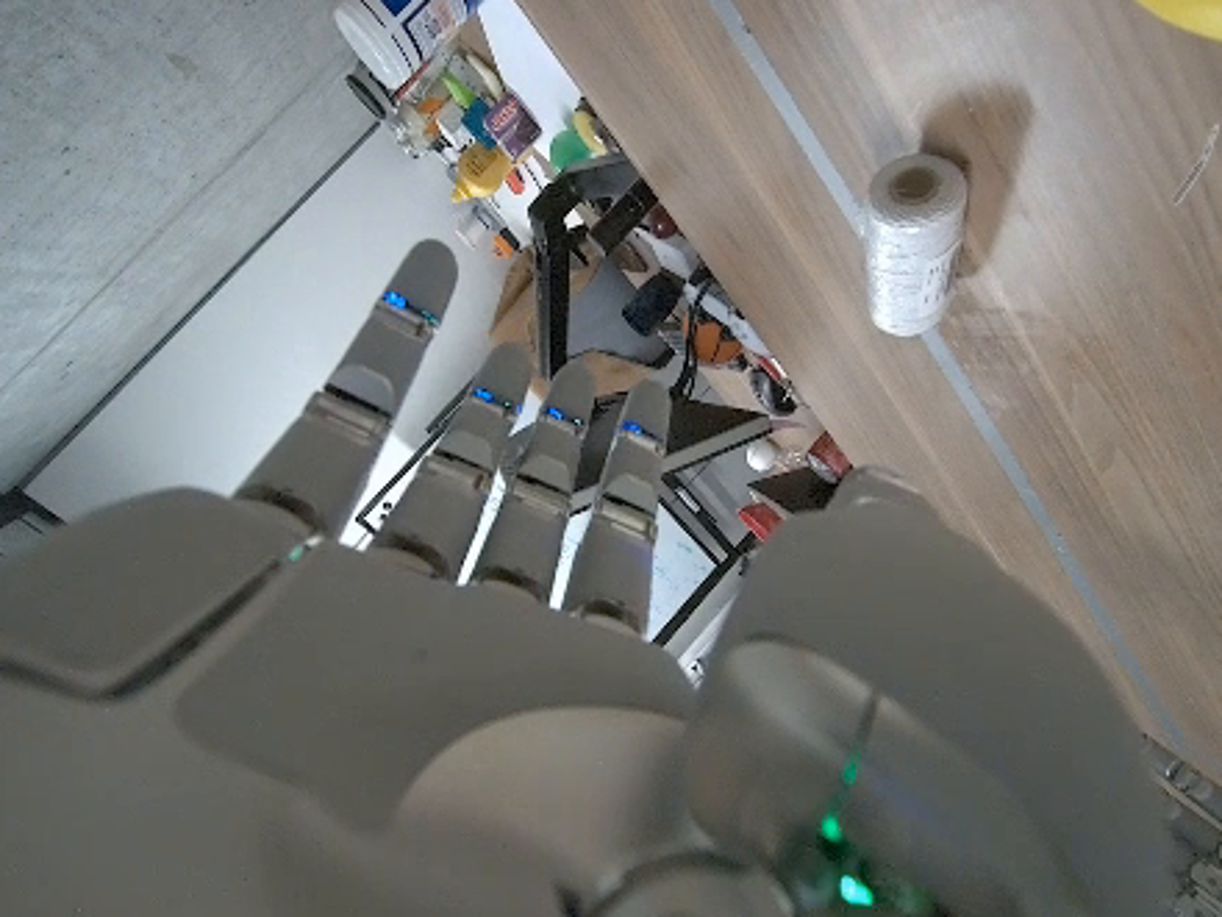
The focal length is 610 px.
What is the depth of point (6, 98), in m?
0.69
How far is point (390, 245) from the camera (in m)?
2.18
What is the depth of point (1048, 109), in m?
0.27
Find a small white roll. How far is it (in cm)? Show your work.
Pixel: (915, 220)
Endpoints: (900, 335), (923, 153)
Size in the image = √((923 − 900)² + (335 − 153)²) = 183 px
True size ≈ 10.2 cm
Depth = focal length × true size ÷ size in the image = 610 × 10.2 ÷ 183 = 34.0 cm
